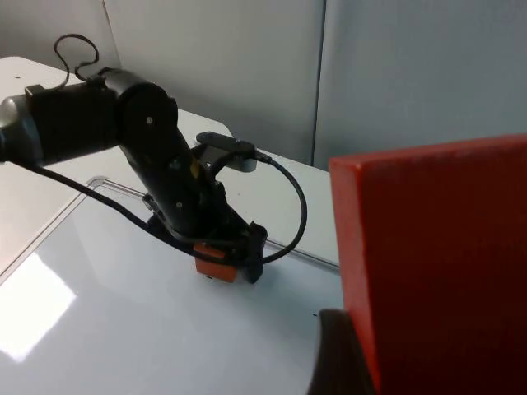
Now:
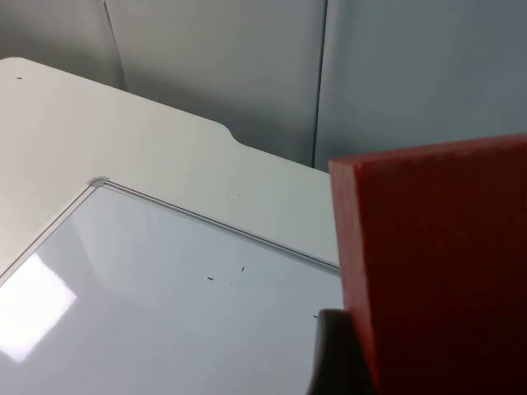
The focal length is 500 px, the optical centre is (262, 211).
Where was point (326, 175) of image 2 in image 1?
[326, 174]
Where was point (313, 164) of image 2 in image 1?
[312, 163]
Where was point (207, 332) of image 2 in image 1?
[207, 332]
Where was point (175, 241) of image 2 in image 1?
hidden
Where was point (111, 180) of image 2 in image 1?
[110, 180]
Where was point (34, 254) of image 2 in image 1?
[34, 253]
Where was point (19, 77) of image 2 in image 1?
[18, 77]
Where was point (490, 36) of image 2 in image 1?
[490, 35]
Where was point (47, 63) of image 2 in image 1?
[46, 63]
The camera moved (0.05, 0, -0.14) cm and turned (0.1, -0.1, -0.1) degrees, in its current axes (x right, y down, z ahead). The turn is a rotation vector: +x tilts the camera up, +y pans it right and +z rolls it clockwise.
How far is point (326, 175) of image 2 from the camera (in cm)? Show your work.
In image 1: (326, 174)
Lens distortion: small
Corrected for the turn = (326, 174) rotated by (-0.1, 0.1, 0.1) degrees = (327, 175)
Disparity in x = 327 − 326 = 1 px, too small to triangulate
Estimated depth ≈ 75.3 cm
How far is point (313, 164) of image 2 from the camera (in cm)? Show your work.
In image 1: (312, 163)
Lens distortion: small
Corrected for the turn = (312, 163) rotated by (-0.1, 0.1, 0.1) degrees = (313, 164)
Disparity in x = 313 − 313 = 0 px, too small to triangulate
Estimated depth ≈ 84.1 cm
